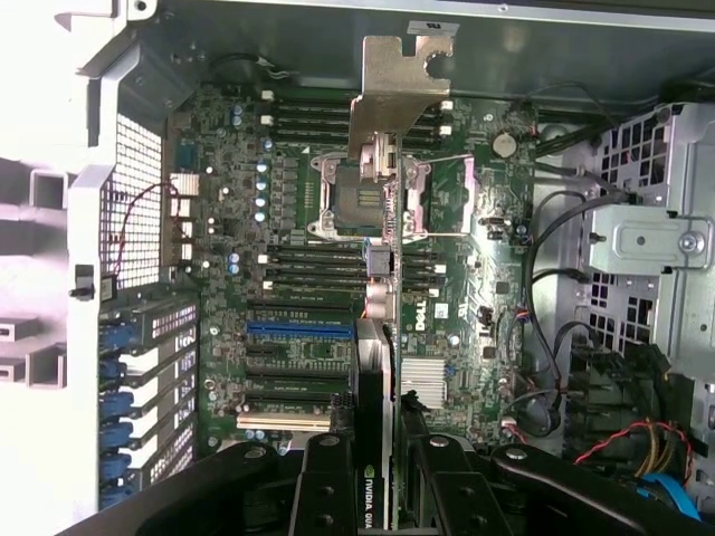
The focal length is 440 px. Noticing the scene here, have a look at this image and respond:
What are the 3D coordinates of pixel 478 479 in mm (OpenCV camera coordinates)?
(24, 41, 87)

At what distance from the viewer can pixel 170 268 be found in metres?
0.357

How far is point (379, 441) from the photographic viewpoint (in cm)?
13.5

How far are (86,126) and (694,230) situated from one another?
1.293 feet

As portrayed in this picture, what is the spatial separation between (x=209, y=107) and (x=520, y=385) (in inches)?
14.35

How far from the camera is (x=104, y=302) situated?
24.0cm

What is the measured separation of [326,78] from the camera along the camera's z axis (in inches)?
14.13

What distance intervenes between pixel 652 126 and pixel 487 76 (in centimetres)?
12.8

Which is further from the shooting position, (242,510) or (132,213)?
(132,213)

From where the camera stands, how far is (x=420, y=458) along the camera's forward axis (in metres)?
0.100

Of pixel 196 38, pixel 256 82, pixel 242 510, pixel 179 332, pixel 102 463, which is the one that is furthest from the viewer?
pixel 256 82

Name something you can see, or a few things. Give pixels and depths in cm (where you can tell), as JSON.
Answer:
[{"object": "processor socket", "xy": [335, 197], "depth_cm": 37.8}, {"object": "drive cage", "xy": [659, 246], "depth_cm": 30.4}, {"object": "gpu", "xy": [383, 303]}]

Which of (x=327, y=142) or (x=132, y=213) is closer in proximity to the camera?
(x=132, y=213)

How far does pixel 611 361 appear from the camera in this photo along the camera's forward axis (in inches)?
11.89

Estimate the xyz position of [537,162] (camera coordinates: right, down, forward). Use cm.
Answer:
(16.1, -9.8, 38.9)

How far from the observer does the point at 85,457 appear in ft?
0.777

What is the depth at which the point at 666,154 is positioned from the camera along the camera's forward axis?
12.14 inches

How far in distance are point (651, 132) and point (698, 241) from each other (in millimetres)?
88
